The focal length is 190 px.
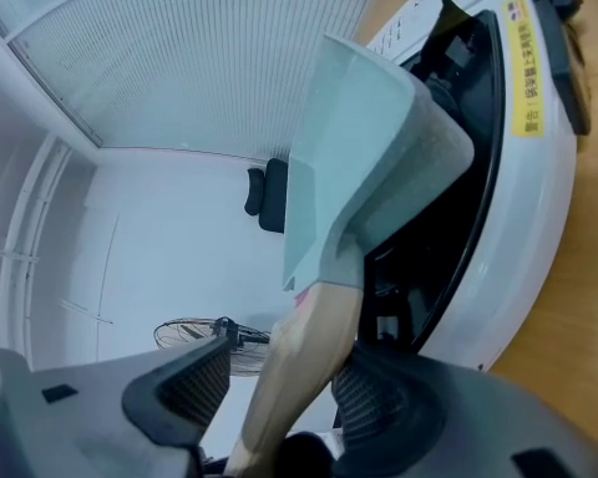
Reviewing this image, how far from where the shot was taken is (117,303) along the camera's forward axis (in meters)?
0.970

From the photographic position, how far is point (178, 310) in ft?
3.526

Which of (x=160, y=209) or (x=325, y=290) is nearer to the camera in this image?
(x=325, y=290)

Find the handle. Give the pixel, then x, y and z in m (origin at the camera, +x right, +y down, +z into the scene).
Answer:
[304,360], at (0.003, 0.047, 0.066)

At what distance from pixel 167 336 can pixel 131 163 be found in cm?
140.1

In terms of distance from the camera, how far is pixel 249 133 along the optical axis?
3.022 ft

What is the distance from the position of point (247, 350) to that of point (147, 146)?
1.479m

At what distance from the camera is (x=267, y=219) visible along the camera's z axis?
4.189 ft

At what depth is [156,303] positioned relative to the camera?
1.046 m

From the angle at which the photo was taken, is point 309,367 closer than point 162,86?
Yes

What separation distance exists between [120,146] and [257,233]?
4.055ft

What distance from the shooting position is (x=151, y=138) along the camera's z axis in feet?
3.010

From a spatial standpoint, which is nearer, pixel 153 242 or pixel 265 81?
pixel 265 81

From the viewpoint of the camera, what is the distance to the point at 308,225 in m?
0.159

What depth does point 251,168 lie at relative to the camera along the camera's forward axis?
3.836ft

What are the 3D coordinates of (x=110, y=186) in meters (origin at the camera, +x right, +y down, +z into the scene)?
(-1.556, -0.455, 1.105)

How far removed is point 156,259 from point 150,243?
0.432 feet

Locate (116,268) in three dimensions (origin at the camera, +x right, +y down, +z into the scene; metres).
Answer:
(-1.333, 0.213, 1.018)
